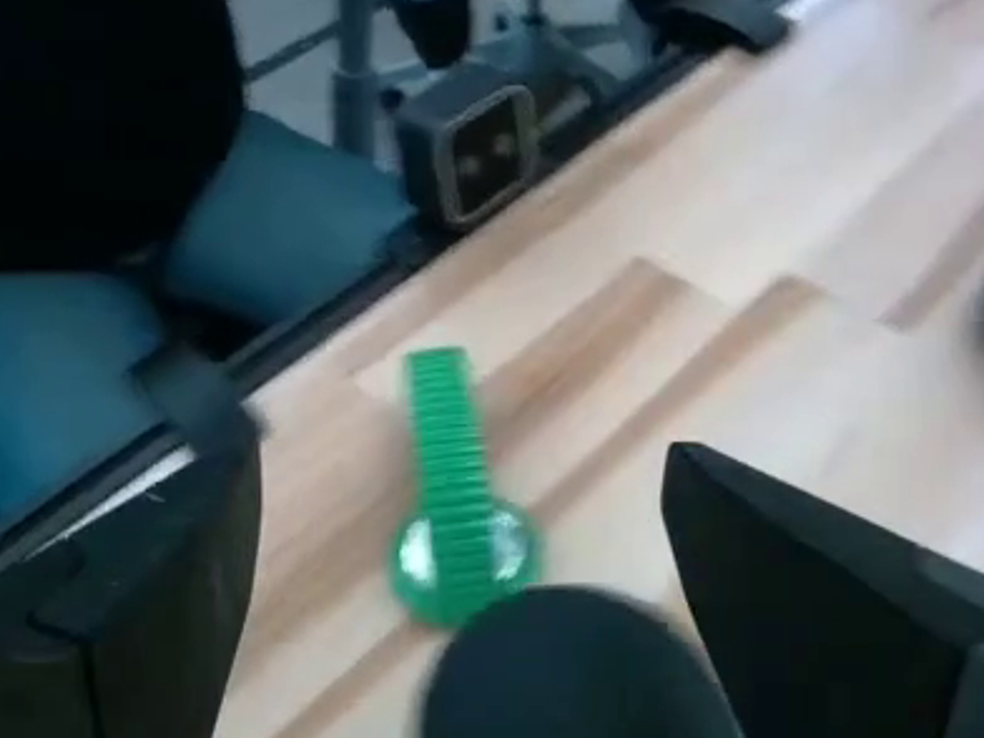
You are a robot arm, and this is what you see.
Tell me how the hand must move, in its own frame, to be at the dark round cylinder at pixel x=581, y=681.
17 millimetres to the right, then 30 millimetres down, then 6 millimetres back
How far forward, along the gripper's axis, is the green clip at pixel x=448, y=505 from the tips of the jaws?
88 millimetres
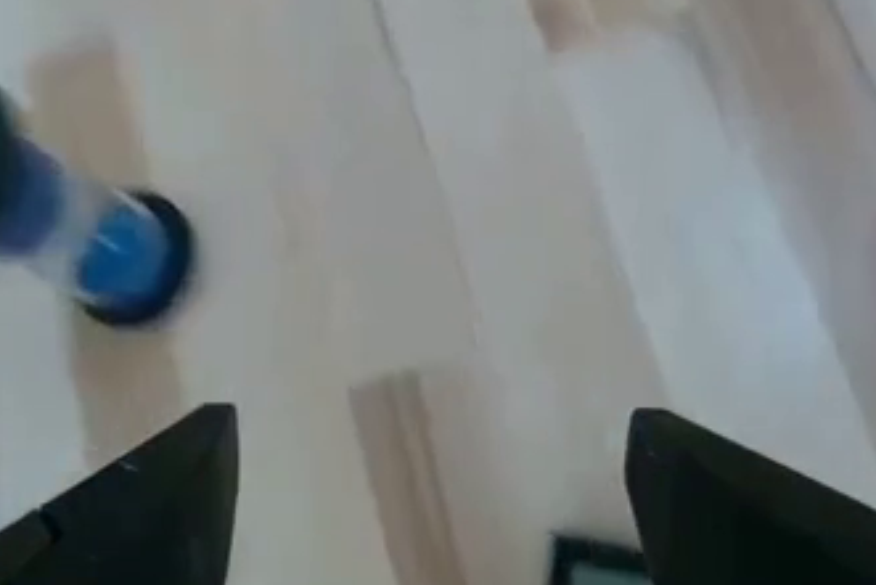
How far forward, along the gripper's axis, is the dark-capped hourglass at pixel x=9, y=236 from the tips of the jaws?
104 millimetres
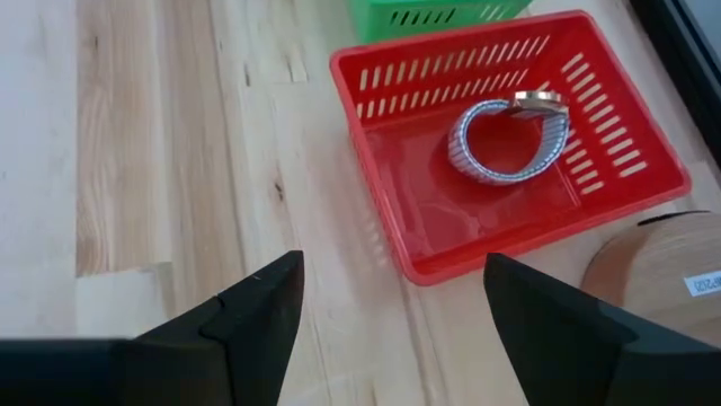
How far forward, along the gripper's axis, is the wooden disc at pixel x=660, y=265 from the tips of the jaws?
70 millimetres
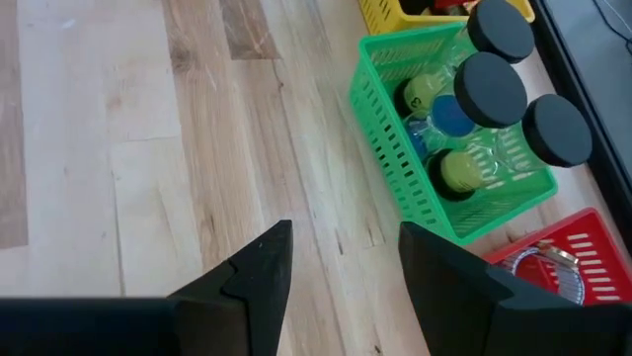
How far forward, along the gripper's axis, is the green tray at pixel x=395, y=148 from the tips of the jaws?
125 millimetres
